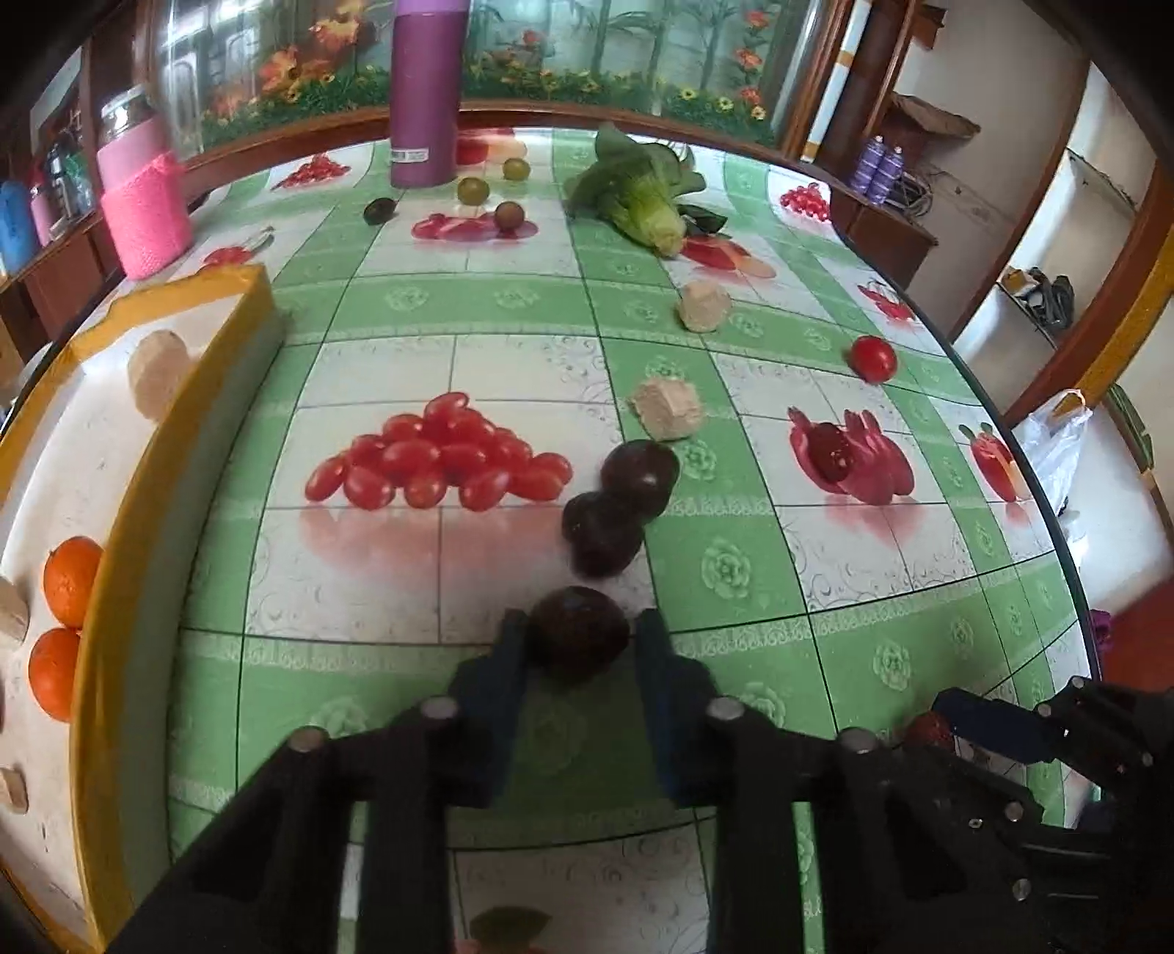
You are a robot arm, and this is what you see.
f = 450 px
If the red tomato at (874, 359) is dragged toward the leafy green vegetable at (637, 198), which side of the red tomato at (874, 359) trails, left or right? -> right
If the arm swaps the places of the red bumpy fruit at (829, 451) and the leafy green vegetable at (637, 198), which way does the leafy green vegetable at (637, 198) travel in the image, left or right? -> right
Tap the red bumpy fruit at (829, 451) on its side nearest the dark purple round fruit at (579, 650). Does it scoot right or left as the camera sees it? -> right
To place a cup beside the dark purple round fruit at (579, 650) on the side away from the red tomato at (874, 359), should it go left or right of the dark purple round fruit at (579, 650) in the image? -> left
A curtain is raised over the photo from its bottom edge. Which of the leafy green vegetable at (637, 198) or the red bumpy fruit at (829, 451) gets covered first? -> the red bumpy fruit
